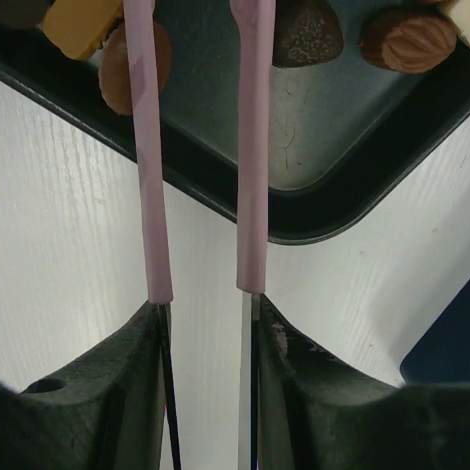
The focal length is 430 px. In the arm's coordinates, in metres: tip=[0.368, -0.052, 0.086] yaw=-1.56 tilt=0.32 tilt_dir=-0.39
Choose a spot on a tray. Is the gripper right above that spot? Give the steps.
Tray: at (365, 117)
Spot straight below the gripper: (189, 194)
Gap right in the image ≈ 0.083 m
Gap up in the image ≈ 0.035 m
Image right, in the arm's axes = (cos(yaw), sin(yaw)) = (cos(-1.56), sin(-1.56)) = (0.011, -1.000)
Image up, in the arm's axes = (-sin(yaw), cos(yaw)) = (1.000, 0.011)
Move = gap right * image right + gap up * image up = 0.083 * (0.011, -1.000) + 0.035 * (1.000, 0.011) = (0.036, -0.083) m
Goal = tip + move = (0.368, -0.052) + (0.036, -0.083) = (0.404, -0.135) m
Length of the move = sqrt(0.036^2 + (-0.083)^2) = 0.090 m
Lined up (within 0.02 m)? 0.090 >= 0.02, so no
